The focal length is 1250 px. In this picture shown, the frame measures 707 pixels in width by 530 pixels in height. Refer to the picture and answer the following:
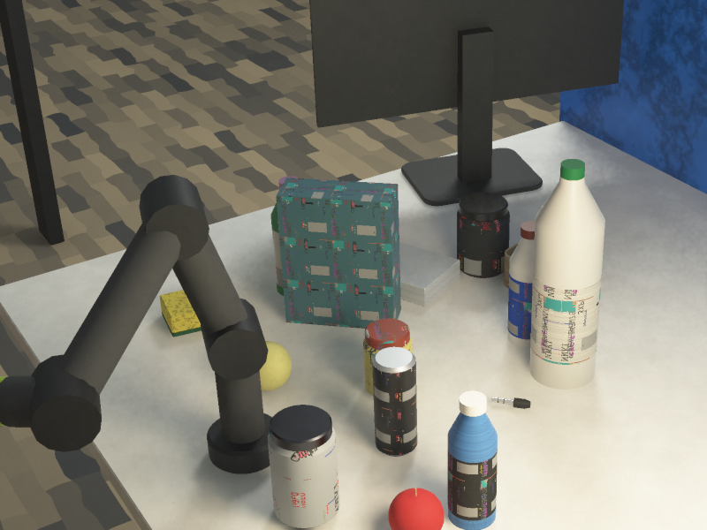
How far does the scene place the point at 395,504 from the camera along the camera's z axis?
4.606 ft

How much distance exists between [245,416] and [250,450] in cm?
4.3

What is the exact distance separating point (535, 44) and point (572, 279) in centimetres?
68.1

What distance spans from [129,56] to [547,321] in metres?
3.340

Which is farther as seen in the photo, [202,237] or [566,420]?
[566,420]

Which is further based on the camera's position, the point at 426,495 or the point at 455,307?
the point at 455,307

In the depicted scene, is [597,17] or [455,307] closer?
[455,307]

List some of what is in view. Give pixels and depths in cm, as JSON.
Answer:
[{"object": "jar", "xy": [482, 234], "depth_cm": 188.2}, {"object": "can", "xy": [395, 401], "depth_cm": 151.0}]

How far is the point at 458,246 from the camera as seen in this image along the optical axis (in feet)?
6.320

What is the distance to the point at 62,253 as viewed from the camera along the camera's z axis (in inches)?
132.18

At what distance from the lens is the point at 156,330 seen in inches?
72.17

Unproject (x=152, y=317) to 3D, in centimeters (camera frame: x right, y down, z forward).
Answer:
(-30.0, 7.9, 186.6)

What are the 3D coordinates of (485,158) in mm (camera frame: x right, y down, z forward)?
(231, -186, 2184)

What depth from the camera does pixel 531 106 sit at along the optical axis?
4.103 metres

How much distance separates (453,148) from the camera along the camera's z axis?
3840 millimetres

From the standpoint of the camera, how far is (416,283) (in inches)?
73.13

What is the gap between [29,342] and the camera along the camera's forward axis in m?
1.820
